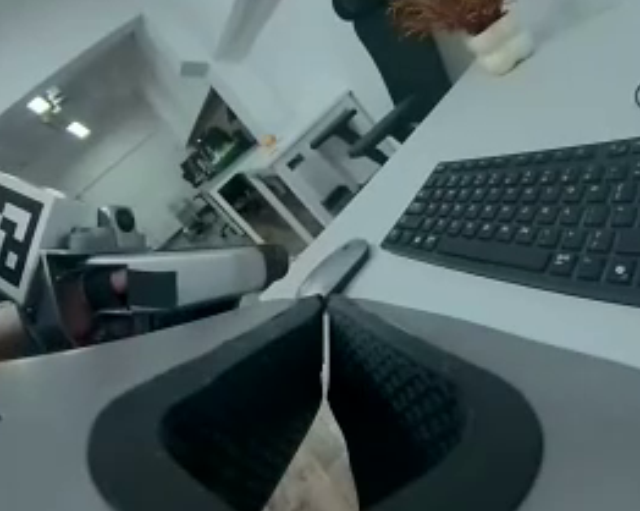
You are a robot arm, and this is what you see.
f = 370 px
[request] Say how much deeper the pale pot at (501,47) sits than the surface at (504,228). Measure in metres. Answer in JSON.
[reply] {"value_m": 0.20}
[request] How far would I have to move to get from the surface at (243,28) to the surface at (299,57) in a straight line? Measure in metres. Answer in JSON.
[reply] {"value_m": 0.47}
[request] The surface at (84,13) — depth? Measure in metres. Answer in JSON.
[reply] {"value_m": 2.02}
